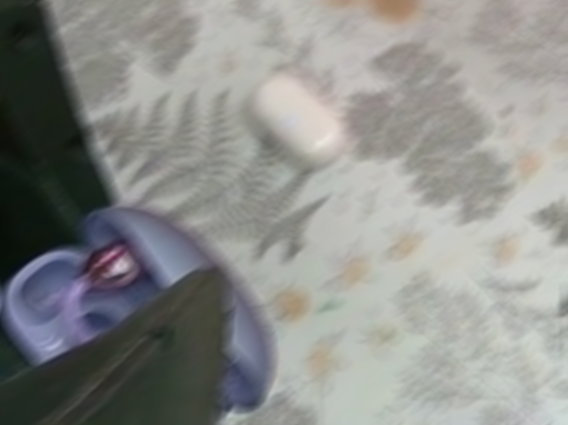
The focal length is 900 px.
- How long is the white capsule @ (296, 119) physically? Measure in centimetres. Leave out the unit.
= 6.5
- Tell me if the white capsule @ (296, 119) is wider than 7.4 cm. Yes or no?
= no
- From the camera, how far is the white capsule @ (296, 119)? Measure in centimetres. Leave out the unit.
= 54.7
